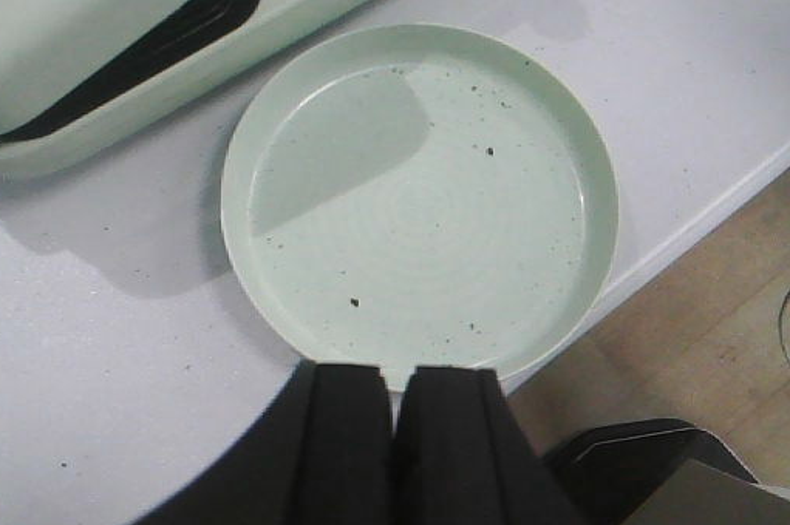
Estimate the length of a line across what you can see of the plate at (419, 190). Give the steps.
Actual span ≈ 18.3 cm
Edges: (223, 225), (614, 185)
Apparent span = √((614 - 223)² + (225 - 185)²) = 393 px
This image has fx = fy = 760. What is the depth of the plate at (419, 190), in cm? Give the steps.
Depth = focal length · actual span / apparent span = 760 · 18.3 / 393 = 35.4 cm
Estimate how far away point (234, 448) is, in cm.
8.8
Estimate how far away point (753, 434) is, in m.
1.15
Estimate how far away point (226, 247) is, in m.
0.33
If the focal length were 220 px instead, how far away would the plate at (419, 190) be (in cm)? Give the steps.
Depth = focal length · actual span / apparent span = 220 · 18.3 / 393 = 10.2 cm
